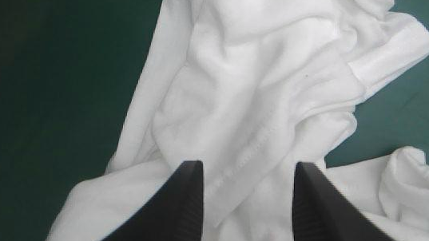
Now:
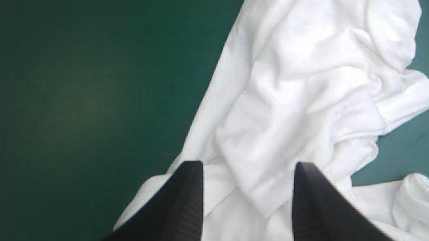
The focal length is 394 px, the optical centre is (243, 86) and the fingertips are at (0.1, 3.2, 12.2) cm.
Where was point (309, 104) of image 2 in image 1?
[263, 74]
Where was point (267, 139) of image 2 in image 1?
[213, 124]
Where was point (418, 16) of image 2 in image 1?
out of view
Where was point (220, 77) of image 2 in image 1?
[159, 46]
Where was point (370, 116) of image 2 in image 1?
[342, 82]
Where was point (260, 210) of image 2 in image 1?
[207, 218]
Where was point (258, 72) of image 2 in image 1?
[199, 37]
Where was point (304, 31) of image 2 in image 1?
out of view
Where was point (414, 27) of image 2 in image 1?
out of view
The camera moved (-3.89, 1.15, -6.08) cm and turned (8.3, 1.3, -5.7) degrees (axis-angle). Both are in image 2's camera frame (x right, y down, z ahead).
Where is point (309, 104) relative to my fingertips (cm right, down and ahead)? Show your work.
In image 1: (263, 74)
Lens distortion: small
Corrected for the turn = (263, 74) rotated by (-8.3, -1.3, 5.7) degrees = (252, 133)
Parallax in x = 252 - 309 = -57 px
Pixels from centre = 252 - 243 = 9 px
Depth = (focal length * move right - pixels from centre * move ahead) / parallax = (394 * (-3.89) - 9 * (-6.08)) / (-57) = (-1532.66 - (-54.72)) / (-57) = -1477.94 / (-57) = 25.9 cm
Right of the camera = (x - centre x) * depth / focal length = (309 - 243) * 25.9 / 394 = 4.3 cm
Down from the camera = (y - centre y) * depth / focal length = (104 - 86) * 25.9 / 394 = 1.2 cm
Offset = (right, down, depth) - fingertips = (4.3, 1.2, 25.9) - (0.1, 3.2, 12.2) = (4.2, -2.0, 13.7) cm
Would the fingertips close on that exact spot? no
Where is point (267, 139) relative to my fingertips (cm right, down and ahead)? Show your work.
In image 1: (213, 124)
Lens distortion: small
Corrected for the turn = (213, 124) rotated by (-8.3, -1.3, 5.7) degrees = (197, 179)
Parallax in x = 197 - 267 = -70 px
Pixels from centre = 197 - 243 = -46 px
Depth = (focal length * move right - pixels from centre * move ahead) / parallax = (394 * (-3.89) - (-46) * (-6.08)) / (-70) = (-1532.66 - 279.68) / (-70) = -1812.34 / (-70) = 25.9 cm
Right of the camera = (x - centre x) * depth / focal length = (267 - 243) * 25.9 / 394 = 1.6 cm
Down from the camera = (y - centre y) * depth / focal length = (139 - 86) * 25.9 / 394 = 3.5 cm
Offset = (right, down, depth) - fingertips = (1.6, 3.5, 25.9) - (0.1, 3.2, 12.2) = (1.5, 0.3, 13.7) cm
Would the fingertips close on that exact spot? no
